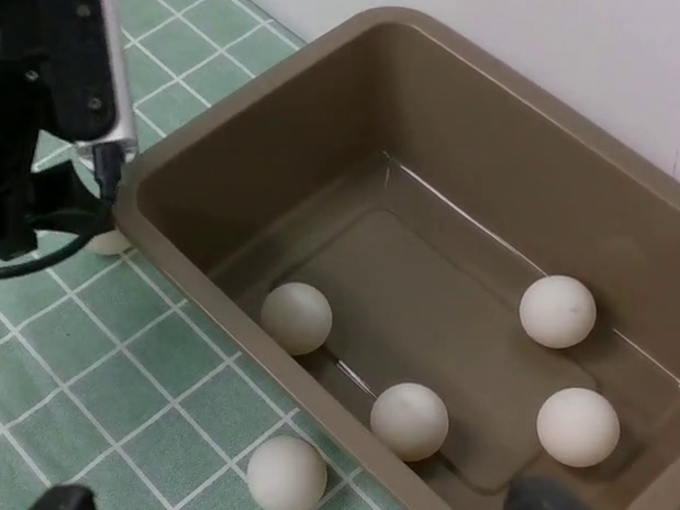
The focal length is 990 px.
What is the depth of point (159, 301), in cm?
57.9
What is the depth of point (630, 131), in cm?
52.4
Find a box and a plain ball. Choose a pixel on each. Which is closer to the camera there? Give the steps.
Box: pixel (393, 178), depth ≈ 62.7 cm
Plain ball: pixel (579, 425), depth ≈ 49.7 cm
Depths: 49.7 < 62.7
Closer to the camera: plain ball
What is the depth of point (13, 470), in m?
0.520
